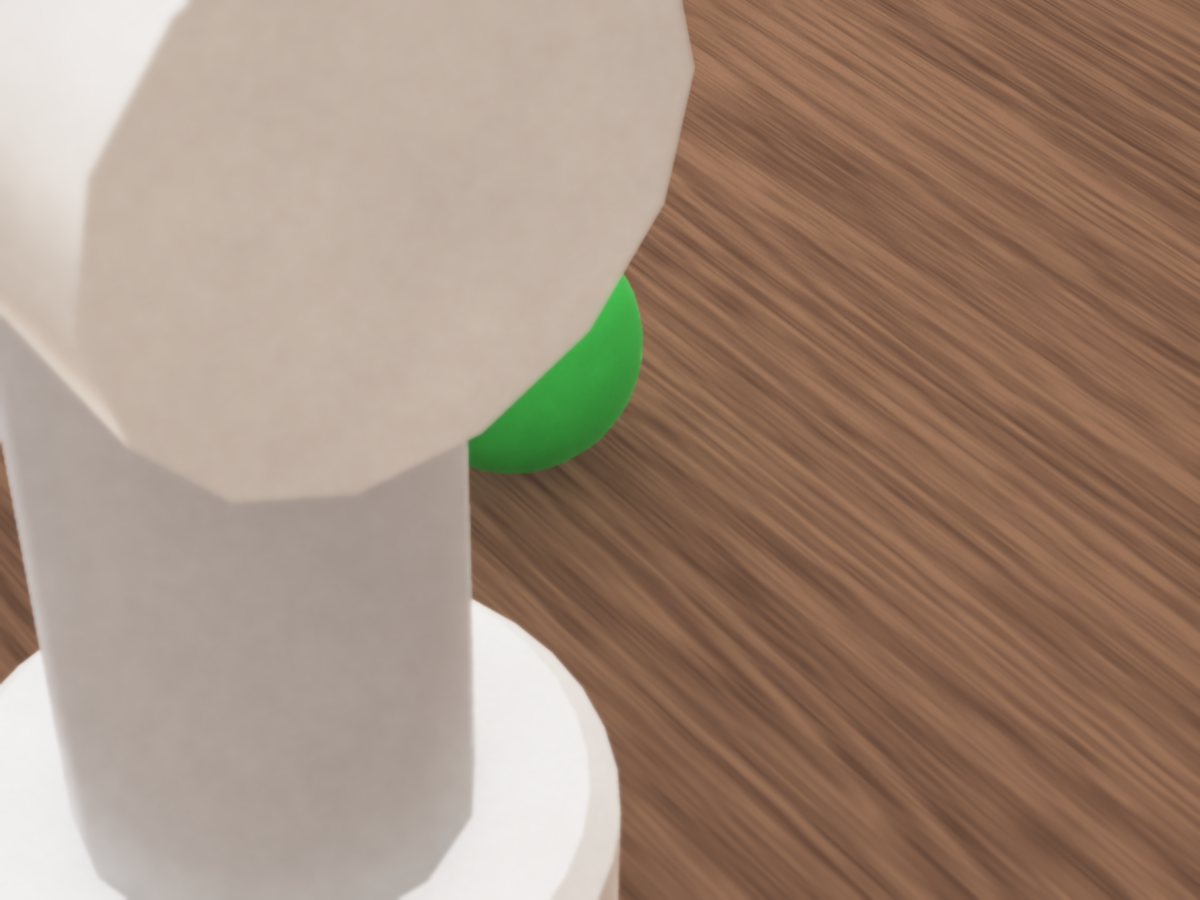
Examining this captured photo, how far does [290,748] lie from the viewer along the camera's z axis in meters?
0.286

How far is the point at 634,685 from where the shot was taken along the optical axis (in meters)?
0.388

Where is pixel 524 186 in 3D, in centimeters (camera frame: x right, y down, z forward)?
(-0.7, -2.5, 24.0)

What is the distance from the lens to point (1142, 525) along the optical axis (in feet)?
1.367

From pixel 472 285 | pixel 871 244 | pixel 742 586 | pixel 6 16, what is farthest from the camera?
pixel 871 244

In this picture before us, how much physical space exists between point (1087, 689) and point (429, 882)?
12.2 cm

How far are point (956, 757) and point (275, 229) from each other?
186 mm

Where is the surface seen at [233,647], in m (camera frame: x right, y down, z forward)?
(-0.039, 0.021, 0.274)

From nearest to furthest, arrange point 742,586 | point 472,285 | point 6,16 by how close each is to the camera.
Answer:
point 6,16 < point 472,285 < point 742,586

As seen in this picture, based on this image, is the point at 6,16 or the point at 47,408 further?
the point at 47,408

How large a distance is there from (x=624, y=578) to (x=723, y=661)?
0.024 metres

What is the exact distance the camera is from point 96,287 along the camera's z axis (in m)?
0.214

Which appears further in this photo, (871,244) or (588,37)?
(871,244)

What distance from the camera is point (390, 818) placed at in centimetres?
30.2

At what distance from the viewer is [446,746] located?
1.004ft

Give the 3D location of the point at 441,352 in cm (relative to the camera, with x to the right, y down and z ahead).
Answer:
(-1.5, -0.9, 24.6)

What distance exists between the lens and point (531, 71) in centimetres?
23.3

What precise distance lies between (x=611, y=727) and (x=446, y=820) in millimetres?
71

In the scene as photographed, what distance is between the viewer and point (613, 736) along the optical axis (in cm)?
38.0

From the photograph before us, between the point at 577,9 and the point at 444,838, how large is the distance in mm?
122

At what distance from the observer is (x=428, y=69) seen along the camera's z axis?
0.737ft

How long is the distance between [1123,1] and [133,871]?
12.64 inches

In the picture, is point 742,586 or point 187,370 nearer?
point 187,370
